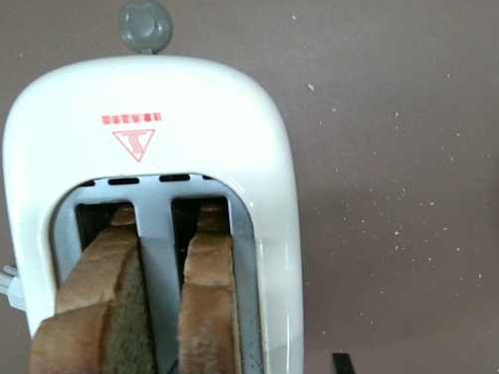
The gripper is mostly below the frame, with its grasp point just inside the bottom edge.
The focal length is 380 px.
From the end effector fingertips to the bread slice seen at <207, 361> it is 5 cm.
